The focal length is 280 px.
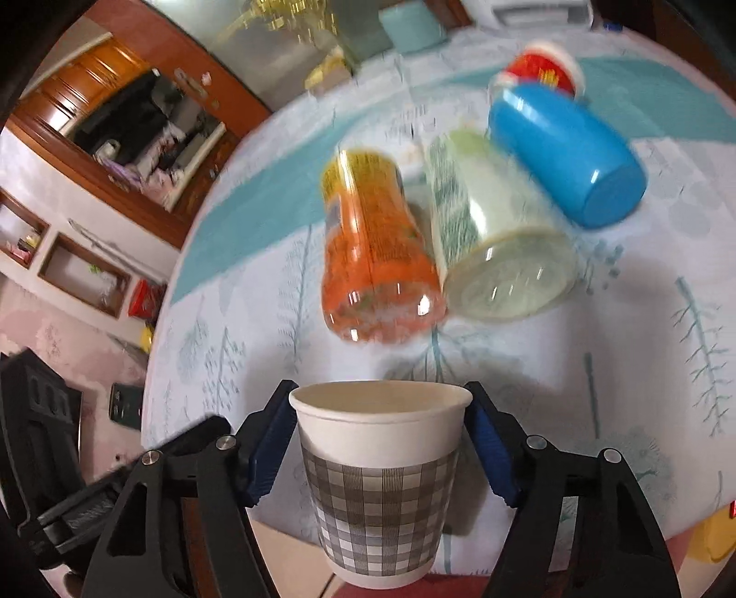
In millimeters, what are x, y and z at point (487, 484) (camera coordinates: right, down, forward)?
(69, 107, 147)

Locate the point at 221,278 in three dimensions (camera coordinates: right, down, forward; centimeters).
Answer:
(-27.0, -6.4, 42.1)

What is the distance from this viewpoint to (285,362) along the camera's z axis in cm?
27.0

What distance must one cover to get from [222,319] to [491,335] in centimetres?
35.9

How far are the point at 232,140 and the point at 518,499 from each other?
9.416 feet

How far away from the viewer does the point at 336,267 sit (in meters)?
0.171

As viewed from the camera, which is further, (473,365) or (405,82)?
(405,82)

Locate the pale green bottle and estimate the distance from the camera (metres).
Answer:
[496,248], 0.116 metres

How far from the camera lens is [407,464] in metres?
0.087

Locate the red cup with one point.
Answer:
(542, 69)

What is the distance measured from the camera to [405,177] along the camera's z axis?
0.935ft

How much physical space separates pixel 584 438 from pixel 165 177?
7.764 feet

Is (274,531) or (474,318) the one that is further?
(274,531)

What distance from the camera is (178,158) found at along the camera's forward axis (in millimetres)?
1498

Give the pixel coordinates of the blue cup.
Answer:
(565, 156)

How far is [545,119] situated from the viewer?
13.9 cm

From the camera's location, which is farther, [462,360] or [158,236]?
[158,236]

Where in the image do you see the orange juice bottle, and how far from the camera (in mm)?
(372, 257), 162 mm

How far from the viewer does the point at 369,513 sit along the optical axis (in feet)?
0.289

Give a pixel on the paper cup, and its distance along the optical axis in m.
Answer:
[381, 478], 0.086 m

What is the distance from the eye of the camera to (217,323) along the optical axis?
0.373m

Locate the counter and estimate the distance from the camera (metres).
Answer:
(621,349), 0.133 metres

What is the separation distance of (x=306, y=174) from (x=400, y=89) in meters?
0.247
